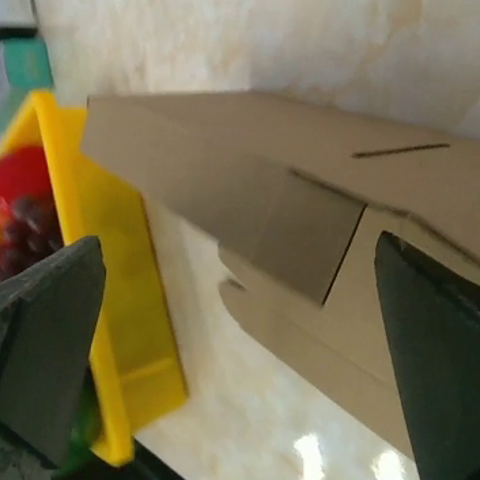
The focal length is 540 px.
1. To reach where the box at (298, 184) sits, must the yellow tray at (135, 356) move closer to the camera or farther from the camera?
Closer
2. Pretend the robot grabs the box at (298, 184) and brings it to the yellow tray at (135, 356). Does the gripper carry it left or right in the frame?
Left
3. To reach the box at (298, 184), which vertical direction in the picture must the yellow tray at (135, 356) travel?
Up
